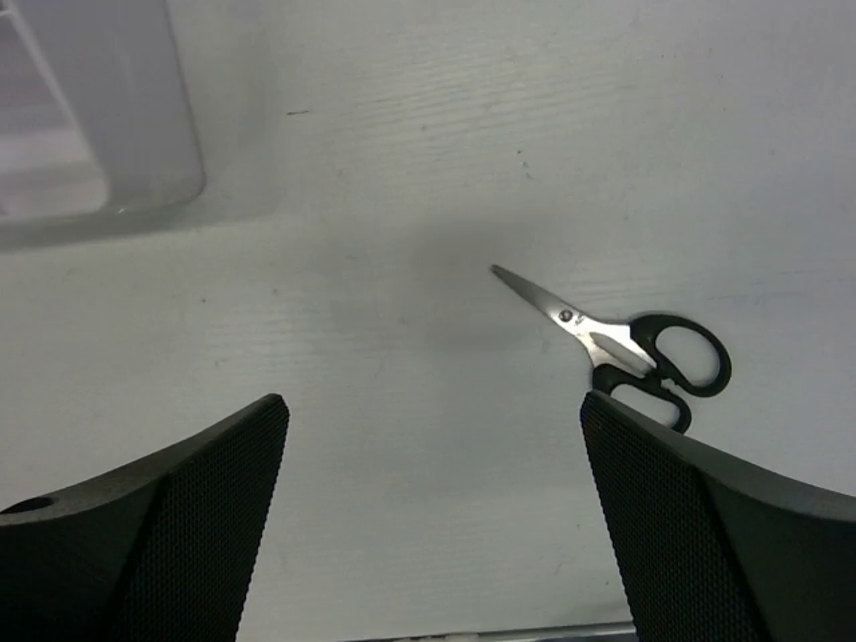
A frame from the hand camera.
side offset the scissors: right 3.5in
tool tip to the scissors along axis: 2.6in
